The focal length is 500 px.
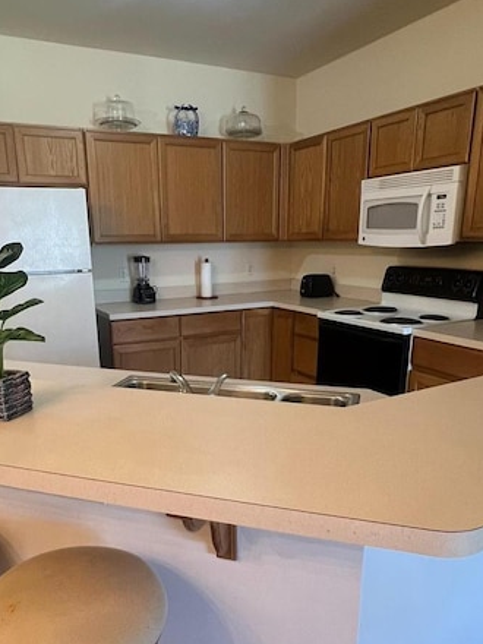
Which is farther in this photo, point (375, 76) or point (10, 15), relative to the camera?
point (375, 76)

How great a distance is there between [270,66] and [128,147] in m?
1.45

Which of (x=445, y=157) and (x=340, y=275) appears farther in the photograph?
(x=340, y=275)

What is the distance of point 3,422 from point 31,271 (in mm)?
2109

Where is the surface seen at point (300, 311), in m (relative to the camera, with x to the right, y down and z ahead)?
(0.42, -0.05, 3.71)

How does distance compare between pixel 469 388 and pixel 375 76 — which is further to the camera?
pixel 375 76

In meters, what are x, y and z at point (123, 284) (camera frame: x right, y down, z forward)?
(-0.97, -0.27, 4.01)

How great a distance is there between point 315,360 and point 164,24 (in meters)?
2.38

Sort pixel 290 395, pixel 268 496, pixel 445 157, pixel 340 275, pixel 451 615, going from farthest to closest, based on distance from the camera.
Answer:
pixel 340 275 > pixel 445 157 > pixel 290 395 > pixel 451 615 > pixel 268 496

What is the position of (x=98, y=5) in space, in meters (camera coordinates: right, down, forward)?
(-0.84, -1.78, 3.04)

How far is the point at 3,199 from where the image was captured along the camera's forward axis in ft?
9.40

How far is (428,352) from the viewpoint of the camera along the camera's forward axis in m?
2.72

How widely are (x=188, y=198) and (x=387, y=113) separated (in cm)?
147

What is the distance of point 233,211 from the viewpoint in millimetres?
4077

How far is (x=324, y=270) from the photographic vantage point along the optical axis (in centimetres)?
447

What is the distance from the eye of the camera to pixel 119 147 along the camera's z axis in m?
3.56

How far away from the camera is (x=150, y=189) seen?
3.69 m

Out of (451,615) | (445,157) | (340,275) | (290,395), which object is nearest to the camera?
(451,615)

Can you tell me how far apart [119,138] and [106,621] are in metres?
3.32

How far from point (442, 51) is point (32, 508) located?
137 inches

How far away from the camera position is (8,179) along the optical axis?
10.5ft

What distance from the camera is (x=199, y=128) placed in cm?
419

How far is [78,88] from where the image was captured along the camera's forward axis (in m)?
3.72
